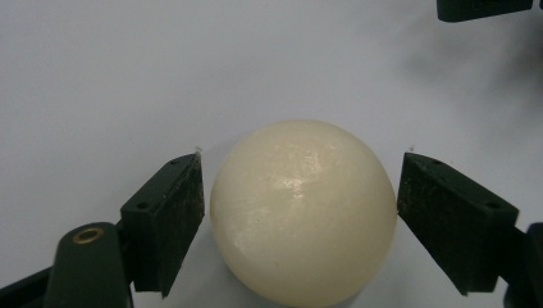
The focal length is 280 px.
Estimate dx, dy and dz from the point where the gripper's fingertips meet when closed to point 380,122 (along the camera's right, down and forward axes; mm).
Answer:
(49, -24, 36)

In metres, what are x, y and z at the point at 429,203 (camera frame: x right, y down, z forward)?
(0.046, 0.014, 0.080)

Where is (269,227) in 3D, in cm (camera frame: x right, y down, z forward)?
(-0.1, 2.3, 8.7)

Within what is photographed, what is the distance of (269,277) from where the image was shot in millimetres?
85

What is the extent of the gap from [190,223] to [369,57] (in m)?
0.146

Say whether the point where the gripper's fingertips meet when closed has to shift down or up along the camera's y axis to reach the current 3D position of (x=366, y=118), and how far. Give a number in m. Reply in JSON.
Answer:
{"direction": "up", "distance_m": 0.027}

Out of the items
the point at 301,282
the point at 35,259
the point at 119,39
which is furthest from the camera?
the point at 119,39

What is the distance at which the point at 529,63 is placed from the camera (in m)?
0.174

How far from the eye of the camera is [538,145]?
5.75 inches

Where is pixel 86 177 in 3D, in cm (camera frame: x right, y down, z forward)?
(-8.6, 1.1, 12.9)

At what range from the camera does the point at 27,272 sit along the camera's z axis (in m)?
0.110

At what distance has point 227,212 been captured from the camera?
0.093 meters

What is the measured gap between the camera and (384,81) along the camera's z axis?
16.2 centimetres

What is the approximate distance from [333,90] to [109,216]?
129 millimetres

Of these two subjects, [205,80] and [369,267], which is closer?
[369,267]

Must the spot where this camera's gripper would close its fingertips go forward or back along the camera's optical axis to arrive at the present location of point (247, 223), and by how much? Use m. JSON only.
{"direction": "back", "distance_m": 0.025}

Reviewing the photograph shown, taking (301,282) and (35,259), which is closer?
(301,282)

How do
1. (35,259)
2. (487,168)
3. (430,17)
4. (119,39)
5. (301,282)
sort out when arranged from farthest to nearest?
(430,17)
(119,39)
(487,168)
(35,259)
(301,282)

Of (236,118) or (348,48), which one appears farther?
(348,48)

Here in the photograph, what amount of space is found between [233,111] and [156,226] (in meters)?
0.094

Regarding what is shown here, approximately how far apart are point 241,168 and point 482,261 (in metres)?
0.072

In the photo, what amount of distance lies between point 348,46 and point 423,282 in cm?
13.5

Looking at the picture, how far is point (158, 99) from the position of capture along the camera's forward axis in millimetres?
150

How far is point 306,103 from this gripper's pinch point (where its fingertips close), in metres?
0.054

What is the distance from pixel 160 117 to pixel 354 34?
131 mm

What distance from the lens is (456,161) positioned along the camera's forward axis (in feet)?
0.460

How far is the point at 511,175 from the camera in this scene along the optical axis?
138 millimetres
